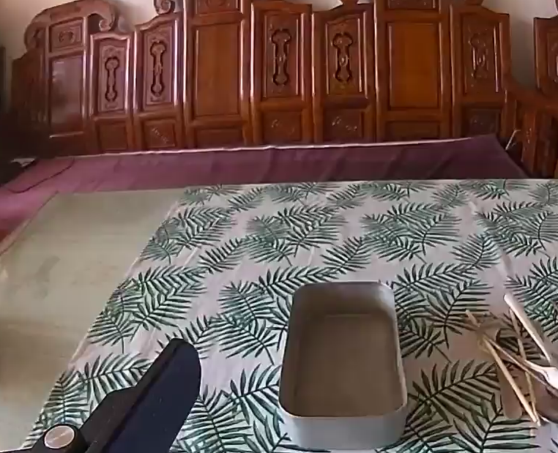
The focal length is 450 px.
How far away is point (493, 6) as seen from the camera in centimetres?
134.1

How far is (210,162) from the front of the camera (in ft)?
4.84

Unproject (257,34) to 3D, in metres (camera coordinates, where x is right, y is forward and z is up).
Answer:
(-0.101, 1.507, 0.678)

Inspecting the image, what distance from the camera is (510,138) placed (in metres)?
1.33

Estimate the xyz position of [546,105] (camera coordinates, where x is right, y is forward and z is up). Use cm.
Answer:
(68.9, 99.7, 32.2)

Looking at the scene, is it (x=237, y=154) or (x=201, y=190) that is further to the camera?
(x=237, y=154)

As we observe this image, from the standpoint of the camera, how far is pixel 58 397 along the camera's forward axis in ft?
1.60

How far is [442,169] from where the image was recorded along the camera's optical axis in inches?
48.81

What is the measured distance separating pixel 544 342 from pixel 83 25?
1.90 meters

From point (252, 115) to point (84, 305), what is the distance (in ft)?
3.55

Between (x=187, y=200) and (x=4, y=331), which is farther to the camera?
(x=187, y=200)

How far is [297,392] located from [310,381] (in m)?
0.02

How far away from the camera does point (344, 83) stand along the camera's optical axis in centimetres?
149.1

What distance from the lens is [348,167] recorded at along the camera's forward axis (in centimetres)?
131.9

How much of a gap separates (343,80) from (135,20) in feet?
2.90

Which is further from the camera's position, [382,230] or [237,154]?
[237,154]

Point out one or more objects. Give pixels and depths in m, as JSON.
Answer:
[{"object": "metal tin", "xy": [344, 362], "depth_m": 0.499}]

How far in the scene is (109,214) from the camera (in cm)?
93.6
